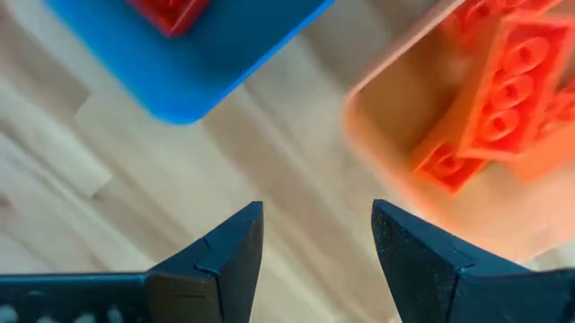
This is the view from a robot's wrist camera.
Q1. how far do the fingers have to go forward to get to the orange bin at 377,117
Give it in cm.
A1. Roughly 9.8 centimetres

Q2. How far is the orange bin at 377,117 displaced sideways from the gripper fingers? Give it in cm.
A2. 4.6 centimetres right

